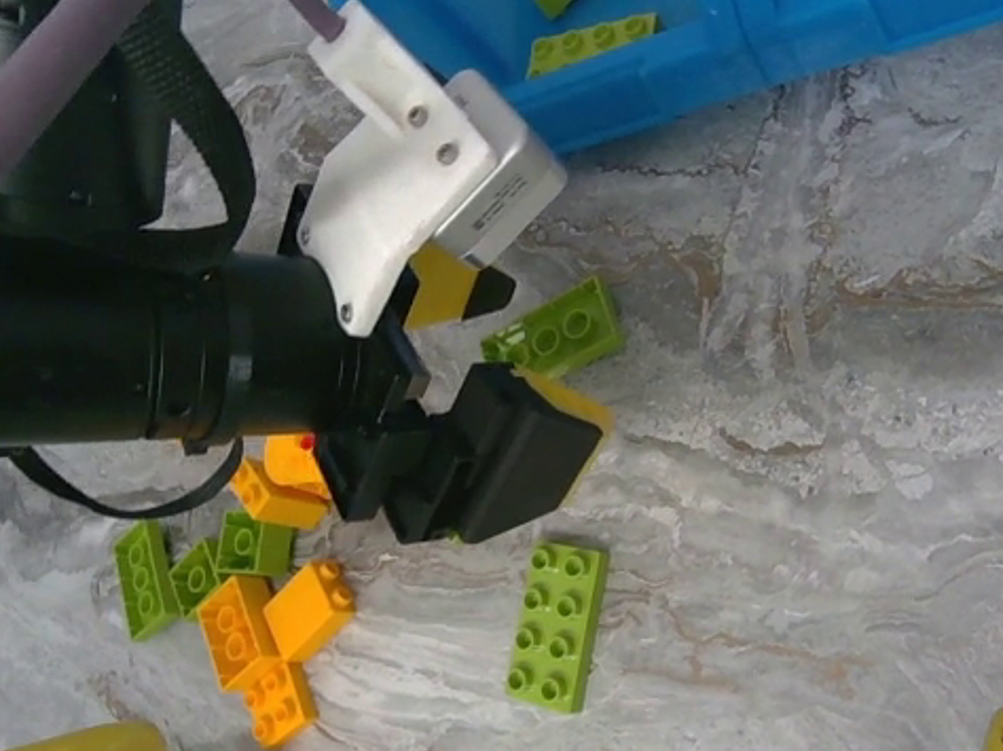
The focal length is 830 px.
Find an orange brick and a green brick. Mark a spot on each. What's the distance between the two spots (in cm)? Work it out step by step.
Orange brick: at (314, 608), depth ≈ 38.9 cm
Green brick: at (568, 578), depth ≈ 33.0 cm
Difference in the image plane ≈ 12.2 cm
Depth difference = 38.9 - 33.0 = 5.9 cm
Straight-line distance = sqrt(difference in the image plane^2 + depth difference^2) = sqrt(12.2^2 + 5.9^2) = 13.6 cm
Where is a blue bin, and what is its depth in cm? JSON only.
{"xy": [760, 7], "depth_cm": 28.3}
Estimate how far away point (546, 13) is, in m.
0.405
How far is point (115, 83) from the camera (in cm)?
17.9
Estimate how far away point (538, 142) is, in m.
0.227
